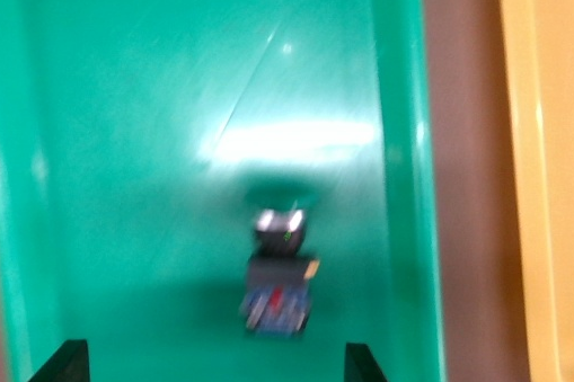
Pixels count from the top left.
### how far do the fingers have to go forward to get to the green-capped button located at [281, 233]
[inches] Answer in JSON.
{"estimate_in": 2.9}

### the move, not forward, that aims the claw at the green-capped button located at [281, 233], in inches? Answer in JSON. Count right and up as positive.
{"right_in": 1.1, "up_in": 1.2}

